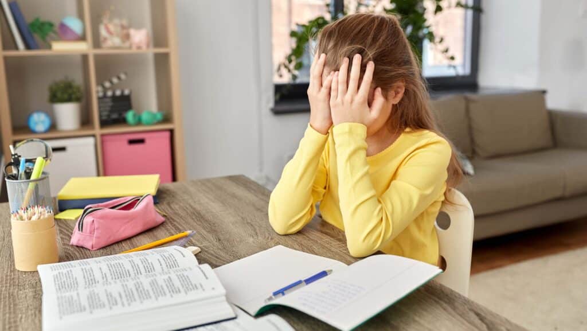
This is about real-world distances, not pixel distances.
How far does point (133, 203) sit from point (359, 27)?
589 mm

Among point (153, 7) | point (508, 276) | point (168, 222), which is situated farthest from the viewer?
point (153, 7)

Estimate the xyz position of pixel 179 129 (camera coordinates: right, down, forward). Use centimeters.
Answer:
(-55, -18, 279)

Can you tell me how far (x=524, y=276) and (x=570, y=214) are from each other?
0.66 meters

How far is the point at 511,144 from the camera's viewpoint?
3.25 m

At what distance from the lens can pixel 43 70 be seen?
2.84m

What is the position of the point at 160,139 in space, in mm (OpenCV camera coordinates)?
(-642, -125, 2783)

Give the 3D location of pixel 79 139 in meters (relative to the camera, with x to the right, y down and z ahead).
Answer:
(-0.96, -0.12, 2.60)

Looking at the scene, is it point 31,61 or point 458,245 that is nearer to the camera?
point 458,245

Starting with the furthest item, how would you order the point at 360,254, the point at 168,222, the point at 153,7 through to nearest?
1. the point at 153,7
2. the point at 168,222
3. the point at 360,254

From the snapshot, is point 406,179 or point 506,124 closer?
point 406,179

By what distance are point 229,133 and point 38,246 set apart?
240 cm

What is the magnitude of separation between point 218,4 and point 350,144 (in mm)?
2305

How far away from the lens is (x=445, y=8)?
153 inches

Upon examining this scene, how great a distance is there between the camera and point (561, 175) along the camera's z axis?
282 centimetres

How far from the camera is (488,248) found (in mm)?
2834

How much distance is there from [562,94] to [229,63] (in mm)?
2270

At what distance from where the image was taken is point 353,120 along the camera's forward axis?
108cm

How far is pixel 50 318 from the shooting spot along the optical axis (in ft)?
2.25

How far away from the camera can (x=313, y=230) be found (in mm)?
1152

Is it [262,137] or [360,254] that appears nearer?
[360,254]

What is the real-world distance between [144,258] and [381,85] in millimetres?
567

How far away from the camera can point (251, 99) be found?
10.9 feet
